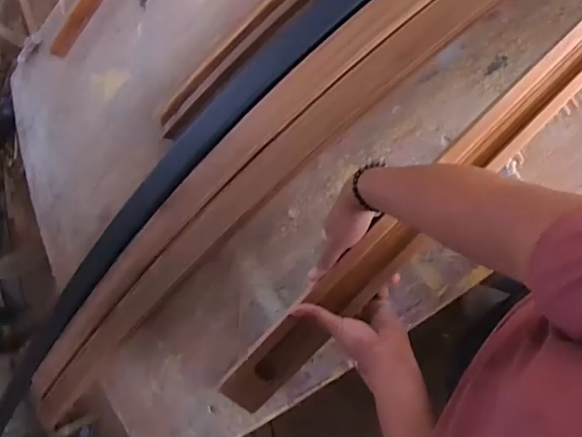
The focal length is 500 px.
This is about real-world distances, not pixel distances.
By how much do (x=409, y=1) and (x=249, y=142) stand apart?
336mm

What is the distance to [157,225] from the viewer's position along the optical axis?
93.0 cm

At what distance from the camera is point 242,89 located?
827 millimetres

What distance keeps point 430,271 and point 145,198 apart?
0.546m

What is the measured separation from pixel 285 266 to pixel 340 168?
186 millimetres

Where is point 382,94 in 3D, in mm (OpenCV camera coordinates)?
(131, -181, 712)

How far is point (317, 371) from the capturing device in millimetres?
786

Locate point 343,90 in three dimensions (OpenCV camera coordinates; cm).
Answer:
(7.6, -18.9, 73.4)

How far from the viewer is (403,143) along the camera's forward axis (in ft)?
2.329

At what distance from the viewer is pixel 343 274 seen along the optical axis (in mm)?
626

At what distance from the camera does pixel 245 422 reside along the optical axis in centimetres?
88.4

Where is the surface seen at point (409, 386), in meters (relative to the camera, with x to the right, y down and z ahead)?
(0.122, 0.193, 0.546)

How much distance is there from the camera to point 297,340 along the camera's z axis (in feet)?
2.162

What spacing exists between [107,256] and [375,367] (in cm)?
65.6

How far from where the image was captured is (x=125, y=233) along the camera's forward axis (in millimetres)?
974

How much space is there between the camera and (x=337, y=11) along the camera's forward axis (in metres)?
0.737
